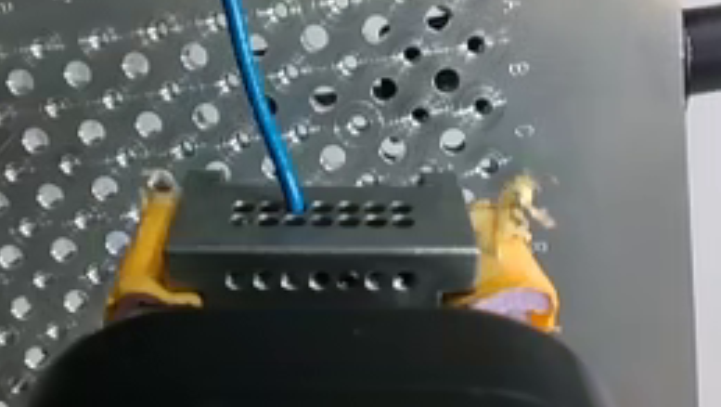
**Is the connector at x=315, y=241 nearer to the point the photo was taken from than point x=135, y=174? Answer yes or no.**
yes

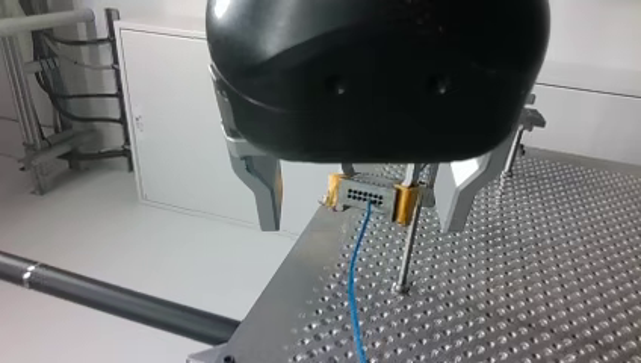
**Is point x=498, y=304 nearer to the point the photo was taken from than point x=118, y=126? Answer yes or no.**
yes

